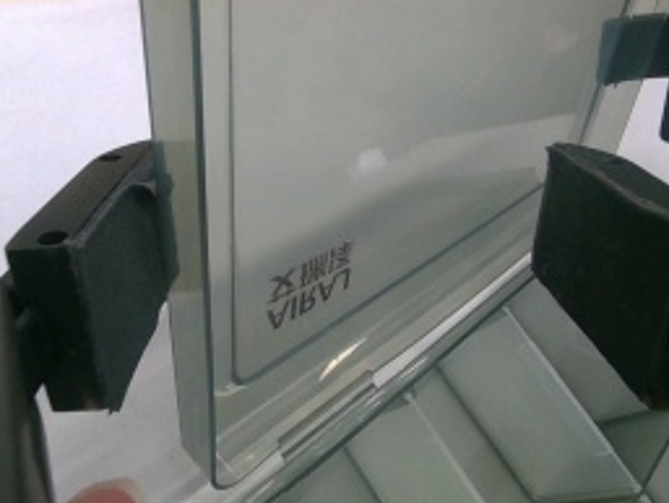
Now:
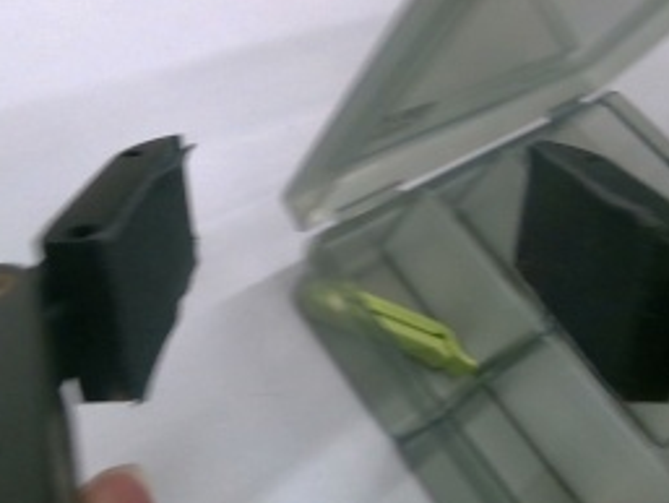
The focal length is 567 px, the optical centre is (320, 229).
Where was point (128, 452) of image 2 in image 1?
out of view
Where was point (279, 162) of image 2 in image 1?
hidden
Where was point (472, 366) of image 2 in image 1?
out of view
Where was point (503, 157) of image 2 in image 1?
[501, 315]
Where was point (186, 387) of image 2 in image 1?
out of view
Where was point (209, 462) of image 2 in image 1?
out of view
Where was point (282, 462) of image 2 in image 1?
out of view
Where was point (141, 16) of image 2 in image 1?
[28, 70]
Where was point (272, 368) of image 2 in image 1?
out of view
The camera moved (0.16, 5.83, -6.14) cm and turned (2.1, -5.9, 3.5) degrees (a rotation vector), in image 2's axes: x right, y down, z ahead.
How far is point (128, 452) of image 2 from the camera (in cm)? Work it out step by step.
Same point in image 1: out of view, so can't triangulate
Depth by eye ~ 16.4 cm
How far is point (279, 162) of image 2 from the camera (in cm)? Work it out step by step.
Same point in image 1: hidden, so can't triangulate
Depth by eye ~ 24.2 cm
